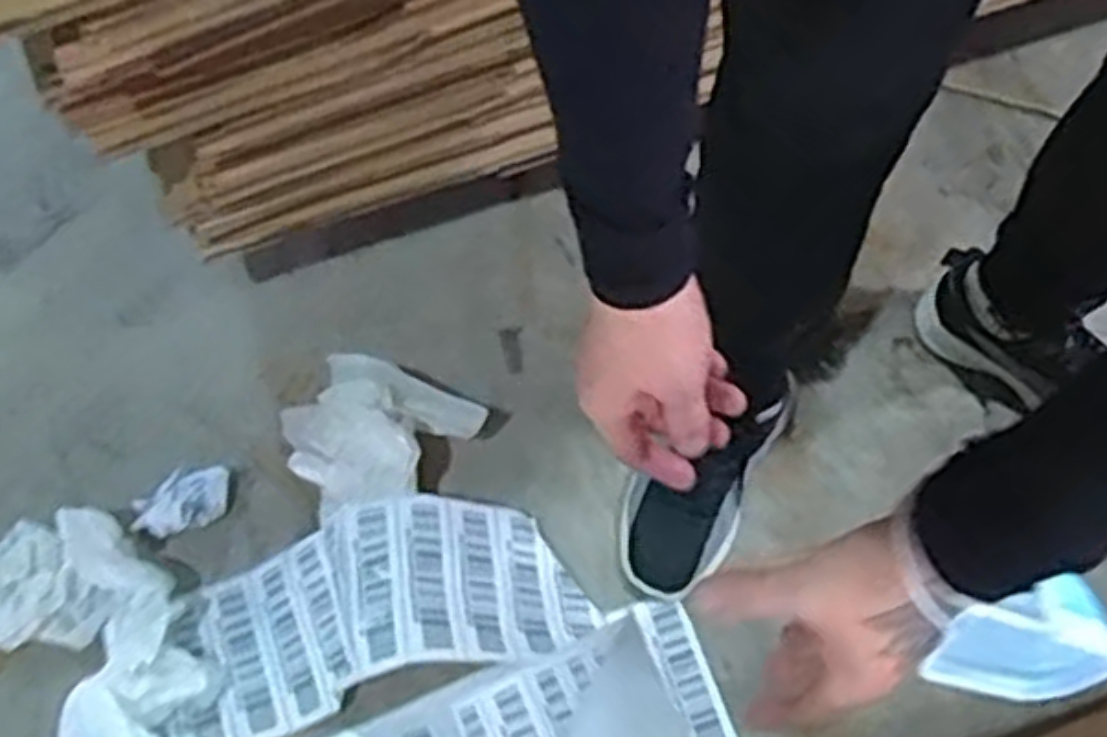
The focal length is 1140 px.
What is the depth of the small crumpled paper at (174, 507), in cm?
107.6
